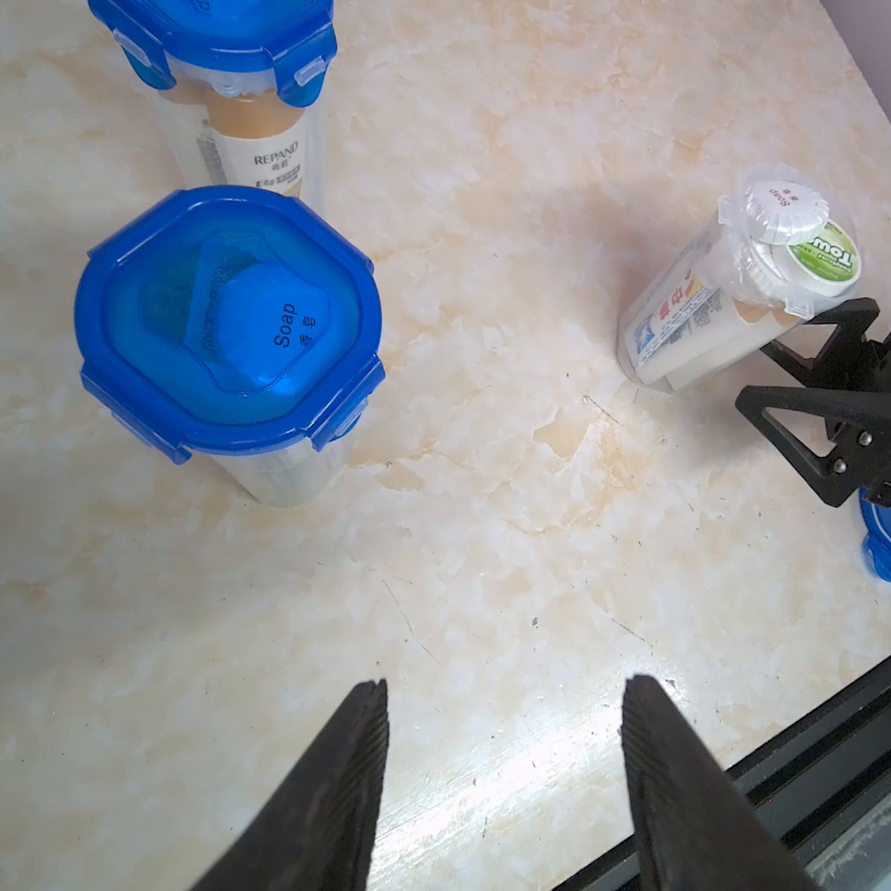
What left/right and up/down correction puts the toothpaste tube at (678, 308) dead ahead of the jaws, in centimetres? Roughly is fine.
11cm to the right and 1cm up to line up with the toothpaste tube at (678, 308).
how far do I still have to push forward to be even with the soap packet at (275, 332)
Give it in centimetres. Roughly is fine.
9cm along the approach axis.
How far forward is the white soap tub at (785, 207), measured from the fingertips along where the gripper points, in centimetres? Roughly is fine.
The white soap tub at (785, 207) is 21cm ahead.
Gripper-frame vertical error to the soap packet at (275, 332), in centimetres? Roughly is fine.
For the arm to point straight at the soap packet at (275, 332), its up/down shift in the tool frame is 4cm up.
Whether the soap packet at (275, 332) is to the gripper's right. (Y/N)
N
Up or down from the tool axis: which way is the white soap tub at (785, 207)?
In the gripper's own frame, the vertical direction toward the white soap tub at (785, 207) is up.
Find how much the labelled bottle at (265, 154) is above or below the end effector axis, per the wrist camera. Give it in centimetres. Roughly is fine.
Nudge it 9cm up.
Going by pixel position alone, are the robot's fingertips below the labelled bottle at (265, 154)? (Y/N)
Y.
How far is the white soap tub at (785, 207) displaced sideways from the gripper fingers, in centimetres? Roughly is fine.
14cm to the right or so.
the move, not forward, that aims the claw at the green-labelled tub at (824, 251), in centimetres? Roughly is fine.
Move 17cm to the right and 5cm up to align with the green-labelled tub at (824, 251).
